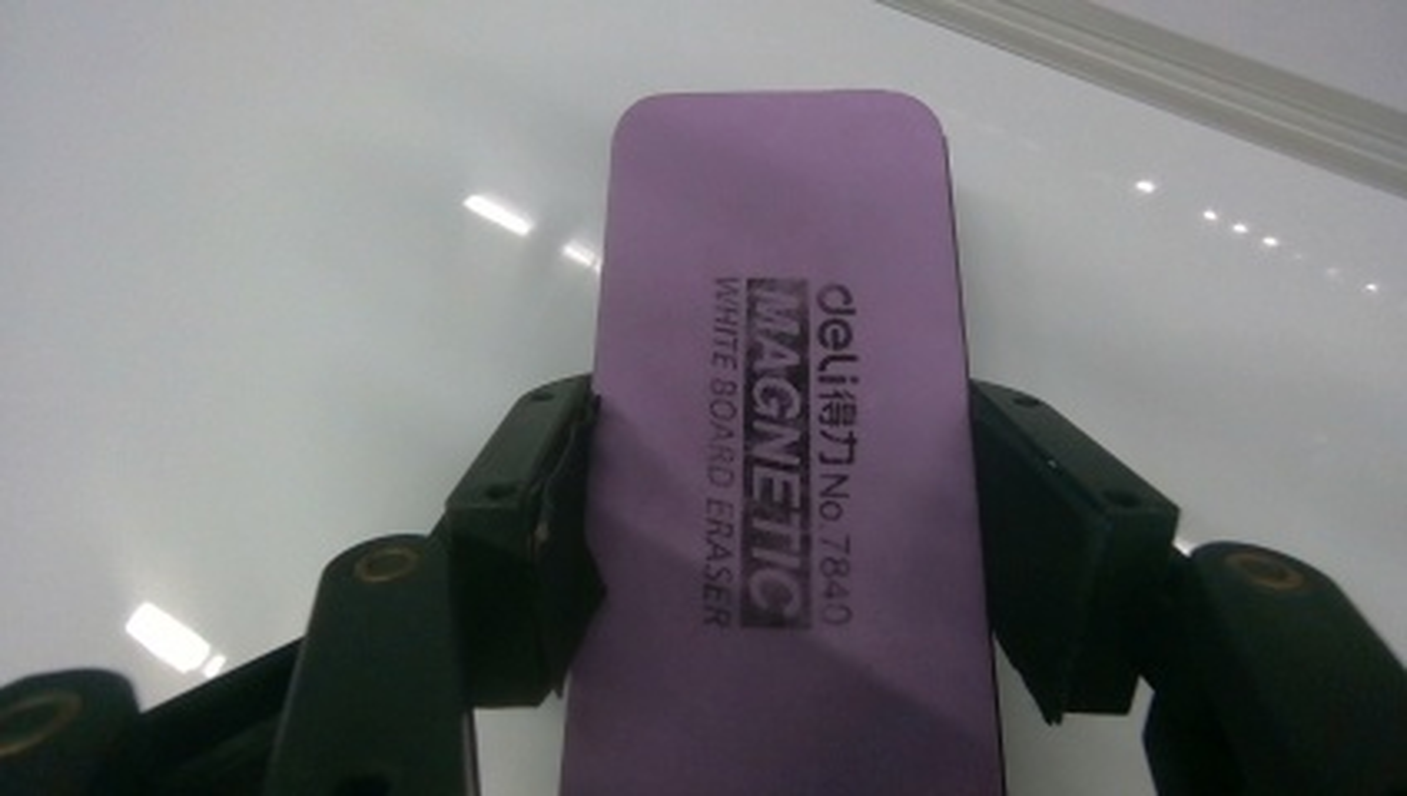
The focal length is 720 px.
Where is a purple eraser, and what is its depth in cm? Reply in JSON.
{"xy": [784, 671], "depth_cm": 7.8}
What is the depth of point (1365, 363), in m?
0.13
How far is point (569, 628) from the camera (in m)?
0.08
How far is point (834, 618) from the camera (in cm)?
7.9
